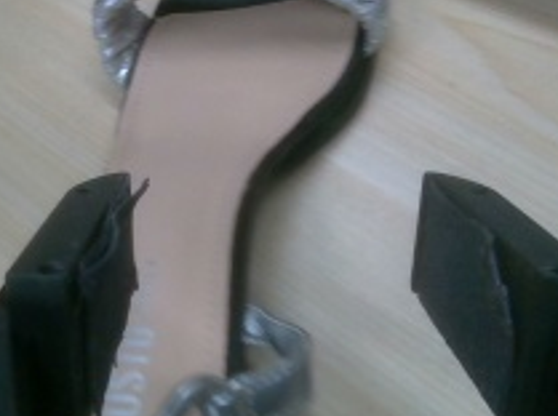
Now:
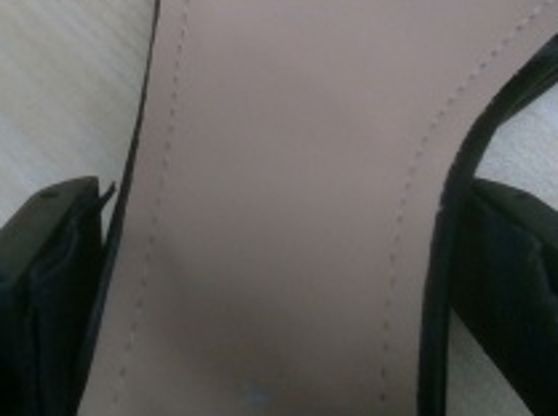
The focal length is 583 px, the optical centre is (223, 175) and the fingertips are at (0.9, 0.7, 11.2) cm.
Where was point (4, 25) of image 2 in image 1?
[44, 166]
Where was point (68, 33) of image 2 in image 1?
[78, 164]
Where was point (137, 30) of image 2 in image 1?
[112, 151]
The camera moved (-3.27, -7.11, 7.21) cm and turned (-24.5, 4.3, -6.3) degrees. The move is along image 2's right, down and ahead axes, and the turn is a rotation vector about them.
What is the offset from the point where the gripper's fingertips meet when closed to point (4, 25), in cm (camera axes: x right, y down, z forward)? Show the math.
In image 1: (44, 166)
Lens distortion: small
Without the rotation = (44, 166) rotated by (24.5, -4.3, 6.3) degrees = (-12, -132)
Parallax in y = -132 - 25 = -157 px
Pixels from centre = -132 - 175 = -307 px
Depth = (focal length * move down - pixels from centre * move ahead) / parallax = (583 * (-7.11) - (-307) * 7.21) / (-157) = (-4145.13 - (-2213.47)) / (-157) = -1931.66 / (-157) = 12.3 cm
Right of the camera = (x - centre x) * depth / focal length = (4 - 223) * 12.3 / 583 = -4.6 cm
Down from the camera = (y - centre y) * depth / focal length = (25 - 175) * 12.3 / 583 = -3.2 cm
From the fingertips = (right, down, depth) - fingertips = (-4.6, -3.2, 12.3) - (0.9, 0.7, 11.2) = (-5.5, -3.9, 1.1) cm
Between the fingers? no
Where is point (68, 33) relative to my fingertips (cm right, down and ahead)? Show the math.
In image 1: (78, 164)
Lens distortion: small
Without the rotation = (78, 164) rotated by (24.5, -4.3, 6.3) degrees = (27, -129)
Parallax in y = -129 - 33 = -162 px
Pixels from centre = -129 - 175 = -304 px
Depth = (focal length * move down - pixels from centre * move ahead) / parallax = (583 * (-7.11) - (-304) * 7.21) / (-162) = (-4145.13 - (-2191.84)) / (-162) = -1953.29 / (-162) = 12.1 cm
Right of the camera = (x - centre x) * depth / focal length = (68 - 223) * 12.1 / 583 = -3.2 cm
Down from the camera = (y - centre y) * depth / focal length = (33 - 175) * 12.1 / 583 = -2.9 cm
From the fingertips = (right, down, depth) - fingertips = (-3.2, -2.9, 12.1) - (0.9, 0.7, 11.2) = (-4.1, -3.6, 0.9) cm
Between the fingers? no
